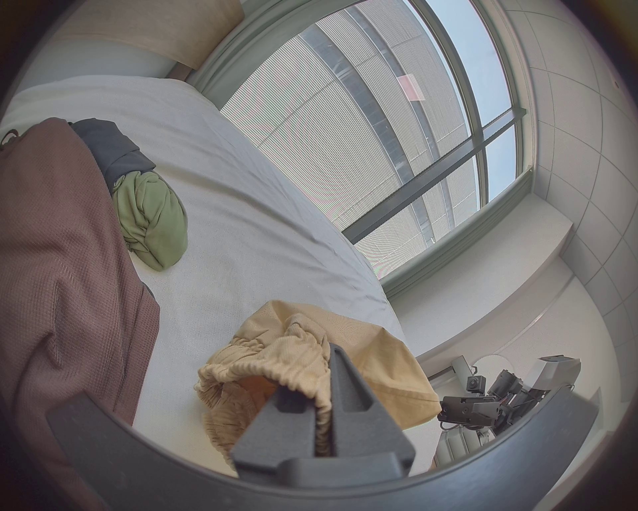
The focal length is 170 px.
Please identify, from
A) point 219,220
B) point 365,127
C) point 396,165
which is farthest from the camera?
point 396,165

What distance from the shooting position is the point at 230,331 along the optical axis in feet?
0.632

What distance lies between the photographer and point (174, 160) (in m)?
0.247

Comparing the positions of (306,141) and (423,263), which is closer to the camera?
(306,141)

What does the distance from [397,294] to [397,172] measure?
1.359 meters

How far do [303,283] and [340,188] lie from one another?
109.2cm

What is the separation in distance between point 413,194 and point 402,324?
1470 mm

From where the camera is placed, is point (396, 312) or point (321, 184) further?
point (396, 312)

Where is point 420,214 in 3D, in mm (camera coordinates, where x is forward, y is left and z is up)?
(1486, -983, 397)

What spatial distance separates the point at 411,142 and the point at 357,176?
54.3 cm

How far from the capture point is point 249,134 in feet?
2.950

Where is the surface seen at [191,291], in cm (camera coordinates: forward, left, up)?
(17.9, 15.5, -4.3)

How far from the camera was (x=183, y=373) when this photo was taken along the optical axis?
12.0cm

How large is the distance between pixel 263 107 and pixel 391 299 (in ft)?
7.352

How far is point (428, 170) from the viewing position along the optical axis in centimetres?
126.5

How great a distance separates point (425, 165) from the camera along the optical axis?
50.01 inches

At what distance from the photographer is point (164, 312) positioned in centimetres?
13.9

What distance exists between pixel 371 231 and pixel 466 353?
2.019m

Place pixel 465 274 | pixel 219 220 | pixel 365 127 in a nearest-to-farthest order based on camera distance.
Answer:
pixel 219 220 → pixel 365 127 → pixel 465 274

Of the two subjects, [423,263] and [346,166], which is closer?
[346,166]

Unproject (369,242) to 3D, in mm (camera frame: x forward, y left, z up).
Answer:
(1572, -474, 128)

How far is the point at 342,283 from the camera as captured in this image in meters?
0.633

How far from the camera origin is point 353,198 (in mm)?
1377
